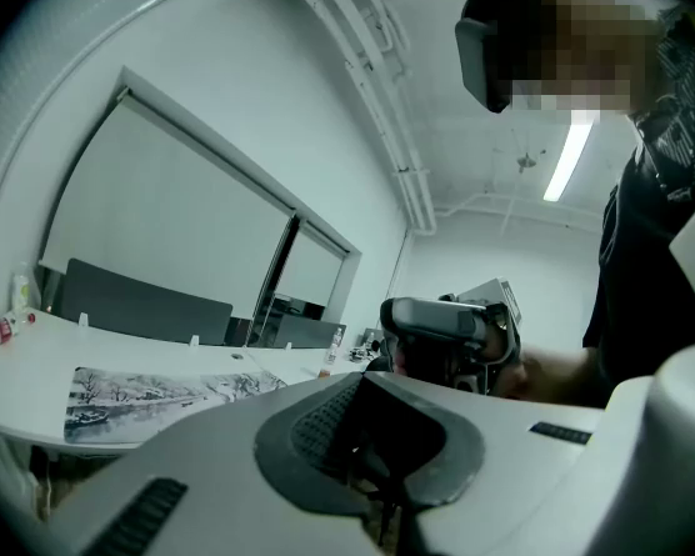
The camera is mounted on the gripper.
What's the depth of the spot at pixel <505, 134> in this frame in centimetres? 138 centimetres
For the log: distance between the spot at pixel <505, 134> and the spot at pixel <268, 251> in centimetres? 267 centimetres
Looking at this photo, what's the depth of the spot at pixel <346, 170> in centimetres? 150 centimetres
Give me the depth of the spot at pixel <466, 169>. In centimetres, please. 211 centimetres
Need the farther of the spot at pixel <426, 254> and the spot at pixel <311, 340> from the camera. The spot at pixel <426, 254>
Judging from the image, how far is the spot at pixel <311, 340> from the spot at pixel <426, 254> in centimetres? 228 centimetres
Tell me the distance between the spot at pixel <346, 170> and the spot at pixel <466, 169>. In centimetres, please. 185 centimetres
